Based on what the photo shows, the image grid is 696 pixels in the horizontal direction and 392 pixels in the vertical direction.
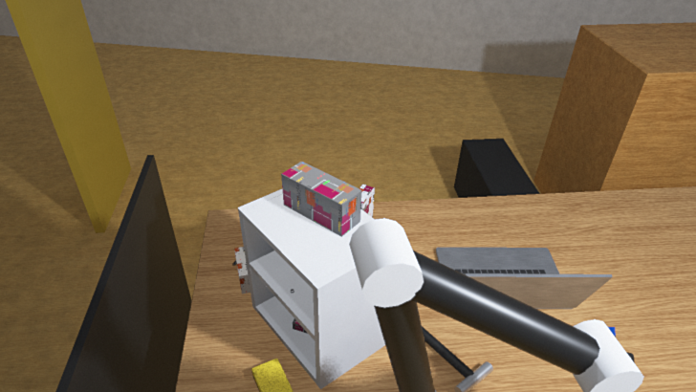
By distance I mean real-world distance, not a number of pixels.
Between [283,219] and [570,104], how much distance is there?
6.486 ft

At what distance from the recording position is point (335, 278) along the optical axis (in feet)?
3.257

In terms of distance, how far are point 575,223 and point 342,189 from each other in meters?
0.983

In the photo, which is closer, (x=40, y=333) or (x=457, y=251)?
(x=457, y=251)

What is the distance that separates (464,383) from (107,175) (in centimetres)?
220.6

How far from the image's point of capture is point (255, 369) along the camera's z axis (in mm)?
1189

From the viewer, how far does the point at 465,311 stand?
25.45 inches

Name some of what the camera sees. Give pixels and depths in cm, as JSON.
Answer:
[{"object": "hammer", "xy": [459, 365], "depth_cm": 121.4}, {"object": "sponge", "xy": [272, 383], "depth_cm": 116.0}, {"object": "laptop", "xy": [520, 284], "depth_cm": 123.8}, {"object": "box", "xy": [321, 198], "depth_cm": 107.0}]

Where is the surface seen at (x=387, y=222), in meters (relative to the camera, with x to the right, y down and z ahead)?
(0.052, 0.034, 0.661)

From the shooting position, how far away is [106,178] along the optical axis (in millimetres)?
2637

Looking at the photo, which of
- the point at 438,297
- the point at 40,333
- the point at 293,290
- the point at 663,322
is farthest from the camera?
the point at 40,333

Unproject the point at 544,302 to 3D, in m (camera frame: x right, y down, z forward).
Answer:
(0.524, 0.284, 1.349)

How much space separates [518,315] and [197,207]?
234.3cm

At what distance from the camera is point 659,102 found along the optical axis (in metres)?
2.082

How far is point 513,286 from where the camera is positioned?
124.9 cm

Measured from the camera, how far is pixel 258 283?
1315 mm

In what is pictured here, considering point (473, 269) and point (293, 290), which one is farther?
point (473, 269)

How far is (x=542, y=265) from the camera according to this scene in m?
1.509
